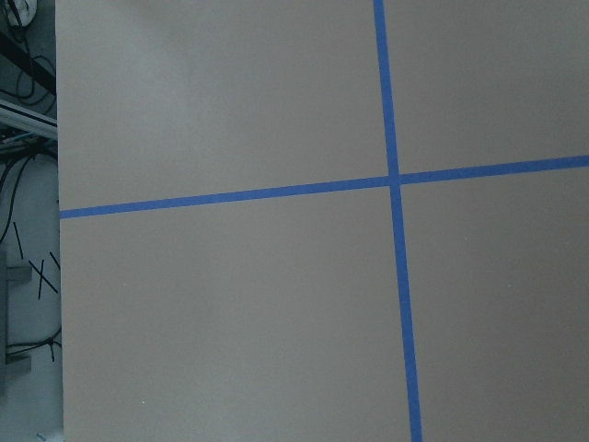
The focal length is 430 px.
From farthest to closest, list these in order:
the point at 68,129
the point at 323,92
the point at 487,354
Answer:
1. the point at 68,129
2. the point at 323,92
3. the point at 487,354

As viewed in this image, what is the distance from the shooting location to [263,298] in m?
0.44

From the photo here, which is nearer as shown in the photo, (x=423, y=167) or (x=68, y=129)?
(x=423, y=167)

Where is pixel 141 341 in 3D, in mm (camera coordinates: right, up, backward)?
(-170, -130, -473)

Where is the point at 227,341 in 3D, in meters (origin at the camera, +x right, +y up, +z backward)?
(-0.070, -0.123, -0.447)

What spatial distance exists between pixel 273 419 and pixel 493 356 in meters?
0.22

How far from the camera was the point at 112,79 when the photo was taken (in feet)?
1.65

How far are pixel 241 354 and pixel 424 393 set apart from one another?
0.18 metres

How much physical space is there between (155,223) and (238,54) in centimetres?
20.6

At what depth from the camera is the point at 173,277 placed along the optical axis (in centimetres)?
46.8

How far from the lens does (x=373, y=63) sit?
1.392ft

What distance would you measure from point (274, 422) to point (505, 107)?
37.4 cm

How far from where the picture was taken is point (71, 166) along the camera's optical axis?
511mm

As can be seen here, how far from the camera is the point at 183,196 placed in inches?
18.53

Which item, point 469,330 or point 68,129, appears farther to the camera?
point 68,129

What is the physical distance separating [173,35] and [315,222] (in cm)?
27.1

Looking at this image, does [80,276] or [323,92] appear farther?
[80,276]

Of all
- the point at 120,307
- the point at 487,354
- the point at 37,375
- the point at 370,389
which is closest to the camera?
the point at 487,354

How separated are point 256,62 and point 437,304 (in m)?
0.31

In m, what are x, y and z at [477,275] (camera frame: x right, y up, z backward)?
(0.165, -0.047, -0.388)

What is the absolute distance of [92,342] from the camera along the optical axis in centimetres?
48.9

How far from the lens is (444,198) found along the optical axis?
0.40m

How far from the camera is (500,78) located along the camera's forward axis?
39.3 centimetres
